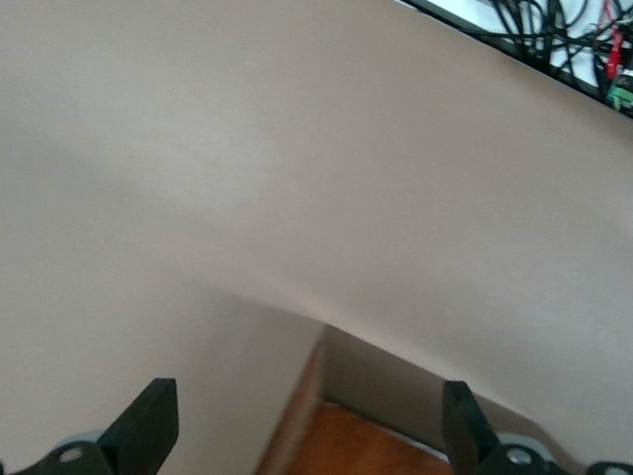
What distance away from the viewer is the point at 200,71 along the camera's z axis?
1.636ft

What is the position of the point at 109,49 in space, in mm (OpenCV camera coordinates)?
(-228, -208, 503)

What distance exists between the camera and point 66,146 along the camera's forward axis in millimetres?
508

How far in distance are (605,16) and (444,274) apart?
0.337 meters

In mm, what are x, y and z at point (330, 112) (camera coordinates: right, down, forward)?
(16, -138, 493)

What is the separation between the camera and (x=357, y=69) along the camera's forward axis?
1.611 feet

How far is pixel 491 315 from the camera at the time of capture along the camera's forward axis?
0.488 meters

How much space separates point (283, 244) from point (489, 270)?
8.98 inches

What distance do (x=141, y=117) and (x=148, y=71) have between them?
5.2 centimetres

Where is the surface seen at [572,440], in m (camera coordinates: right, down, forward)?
(0.286, 0.227, 0.488)

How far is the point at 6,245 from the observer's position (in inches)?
20.21

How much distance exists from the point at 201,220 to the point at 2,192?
0.224 m

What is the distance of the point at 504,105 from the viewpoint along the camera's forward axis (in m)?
0.484

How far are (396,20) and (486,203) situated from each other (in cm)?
22.5

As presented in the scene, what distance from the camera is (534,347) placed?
0.487m

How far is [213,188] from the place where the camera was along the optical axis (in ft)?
1.641

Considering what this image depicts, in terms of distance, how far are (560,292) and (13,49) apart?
0.663 metres

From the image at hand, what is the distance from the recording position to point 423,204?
19.28 inches
